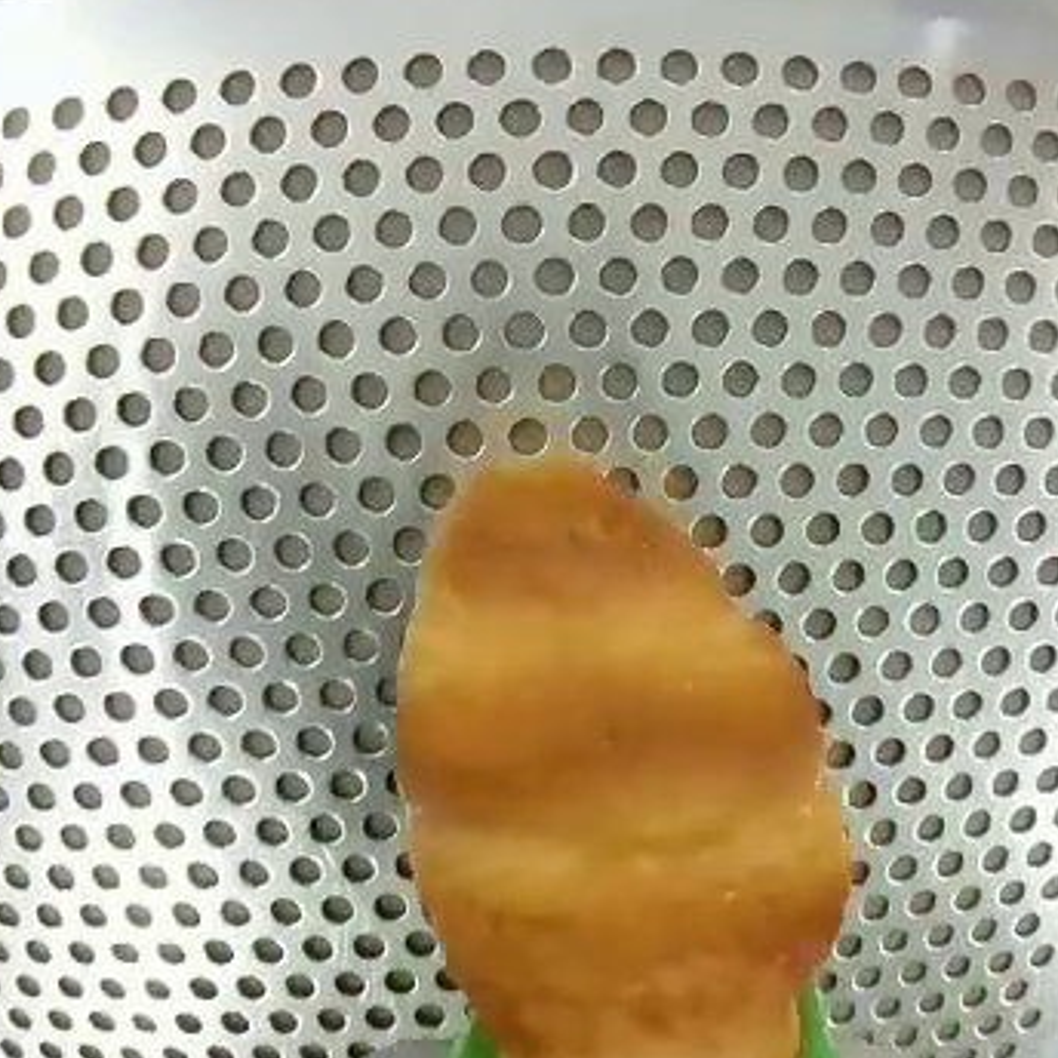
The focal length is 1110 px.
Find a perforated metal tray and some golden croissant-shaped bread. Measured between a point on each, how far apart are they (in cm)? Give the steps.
Perforated metal tray: at (121, 269), depth ≈ 13.0 cm
Golden croissant-shaped bread: at (625, 822), depth ≈ 10.5 cm
Difference in the image plane ≈ 9.6 cm
Depth difference = 13.0 - 10.5 = 2.5 cm
Total distance = √(difference in the image plane² + depth difference²) = √(9.6² + 2.5²) = 9.9 cm
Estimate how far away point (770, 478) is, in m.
0.150
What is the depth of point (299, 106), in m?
0.126
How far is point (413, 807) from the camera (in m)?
0.110
